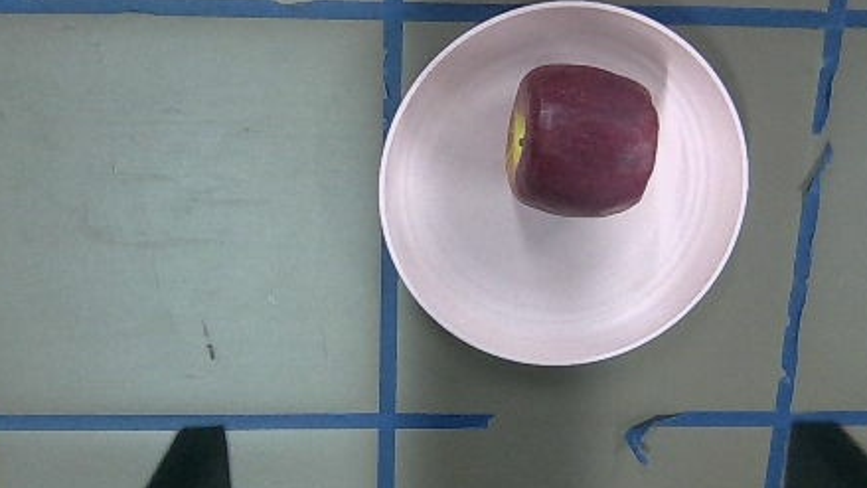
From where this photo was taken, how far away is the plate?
Roughly 52.8 centimetres.

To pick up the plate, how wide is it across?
It's about 19.7 centimetres across.

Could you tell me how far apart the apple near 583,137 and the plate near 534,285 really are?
About 12.4 centimetres apart.

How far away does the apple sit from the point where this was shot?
Around 43.1 centimetres.

